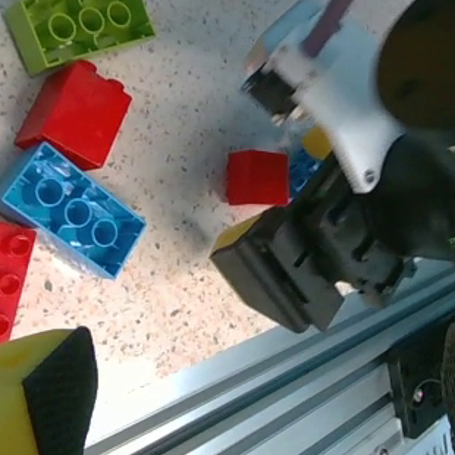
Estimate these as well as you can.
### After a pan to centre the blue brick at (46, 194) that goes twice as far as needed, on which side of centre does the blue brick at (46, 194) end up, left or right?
Right

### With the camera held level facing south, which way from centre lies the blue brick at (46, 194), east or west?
East

